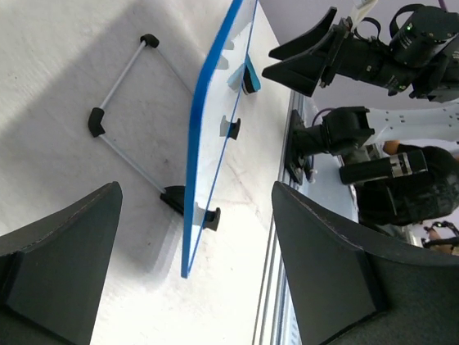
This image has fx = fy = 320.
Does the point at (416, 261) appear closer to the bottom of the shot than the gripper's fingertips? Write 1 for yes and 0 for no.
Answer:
1.
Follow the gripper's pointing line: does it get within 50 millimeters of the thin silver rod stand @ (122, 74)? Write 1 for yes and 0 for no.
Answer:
0
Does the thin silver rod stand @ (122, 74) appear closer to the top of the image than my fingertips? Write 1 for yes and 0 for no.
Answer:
1.
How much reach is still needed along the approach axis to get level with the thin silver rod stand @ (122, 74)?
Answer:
17.9 centimeters.
